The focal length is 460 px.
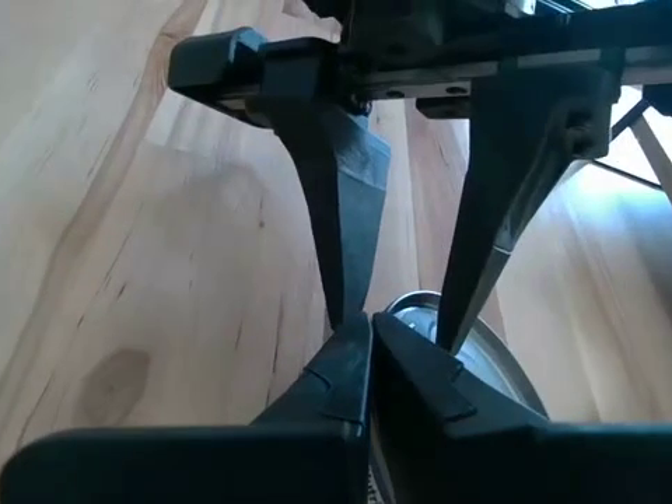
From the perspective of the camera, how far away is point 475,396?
66 millimetres

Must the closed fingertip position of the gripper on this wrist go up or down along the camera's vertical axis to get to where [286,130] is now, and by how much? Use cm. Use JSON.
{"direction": "up", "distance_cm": 5.7}

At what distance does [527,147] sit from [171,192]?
136mm

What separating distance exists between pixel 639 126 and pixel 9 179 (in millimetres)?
365

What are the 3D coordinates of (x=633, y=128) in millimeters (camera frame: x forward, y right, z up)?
(319, 209, 87)

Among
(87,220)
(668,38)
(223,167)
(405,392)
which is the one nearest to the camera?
(405,392)

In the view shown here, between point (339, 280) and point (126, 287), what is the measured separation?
7.4 centimetres

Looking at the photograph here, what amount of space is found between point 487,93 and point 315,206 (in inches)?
2.41

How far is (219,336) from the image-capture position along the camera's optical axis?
15.8 centimetres

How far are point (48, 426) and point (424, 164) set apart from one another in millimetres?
214

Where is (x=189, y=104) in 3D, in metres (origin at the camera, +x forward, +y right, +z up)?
(0.219, -0.071, 0.071)

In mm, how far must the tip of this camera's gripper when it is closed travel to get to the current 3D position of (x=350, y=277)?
41

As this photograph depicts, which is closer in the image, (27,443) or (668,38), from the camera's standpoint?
(668,38)

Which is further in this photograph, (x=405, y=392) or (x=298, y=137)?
(x=298, y=137)

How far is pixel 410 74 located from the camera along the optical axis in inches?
5.45

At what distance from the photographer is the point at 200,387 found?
5.74 inches

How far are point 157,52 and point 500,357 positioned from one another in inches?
8.75

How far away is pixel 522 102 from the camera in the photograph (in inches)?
4.29

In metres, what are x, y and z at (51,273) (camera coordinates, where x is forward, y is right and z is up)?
(0.148, -0.094, -0.007)

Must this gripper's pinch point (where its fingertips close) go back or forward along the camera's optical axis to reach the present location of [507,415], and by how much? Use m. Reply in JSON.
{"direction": "back", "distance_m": 0.048}

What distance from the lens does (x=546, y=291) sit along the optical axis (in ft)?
0.777

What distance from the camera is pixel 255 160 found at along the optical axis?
0.213 m

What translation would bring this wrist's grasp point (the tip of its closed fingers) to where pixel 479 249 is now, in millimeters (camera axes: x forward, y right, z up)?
(13, 29, 19)

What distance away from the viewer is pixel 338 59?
0.142 m

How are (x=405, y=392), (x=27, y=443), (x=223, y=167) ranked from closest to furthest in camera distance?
1. (x=405, y=392)
2. (x=27, y=443)
3. (x=223, y=167)

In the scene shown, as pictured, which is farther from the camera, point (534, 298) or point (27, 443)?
point (534, 298)

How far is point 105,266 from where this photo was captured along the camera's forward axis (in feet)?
0.514
